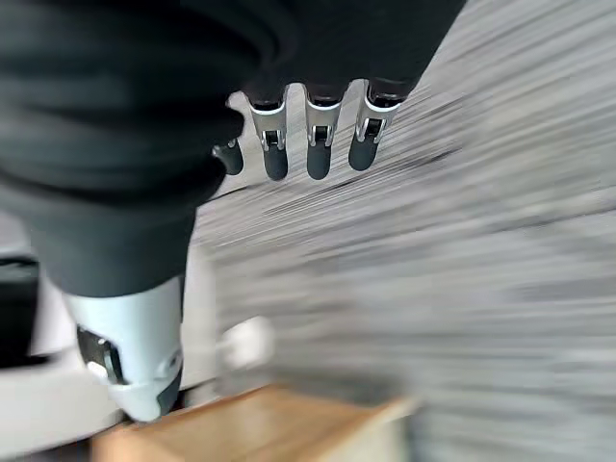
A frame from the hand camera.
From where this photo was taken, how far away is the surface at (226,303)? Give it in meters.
0.946 m

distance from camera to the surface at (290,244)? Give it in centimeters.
80.5 cm

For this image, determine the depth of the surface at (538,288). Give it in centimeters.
46.8 cm

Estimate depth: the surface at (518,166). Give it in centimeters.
50.1 cm

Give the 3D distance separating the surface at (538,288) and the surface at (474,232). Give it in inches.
5.0 in

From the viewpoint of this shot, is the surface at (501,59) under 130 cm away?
yes

